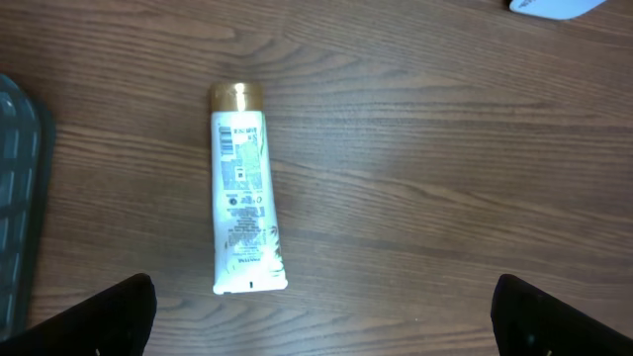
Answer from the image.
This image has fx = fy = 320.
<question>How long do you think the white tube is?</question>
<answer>19.1 centimeters.</answer>
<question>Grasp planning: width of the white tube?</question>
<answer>5.8 centimeters.</answer>
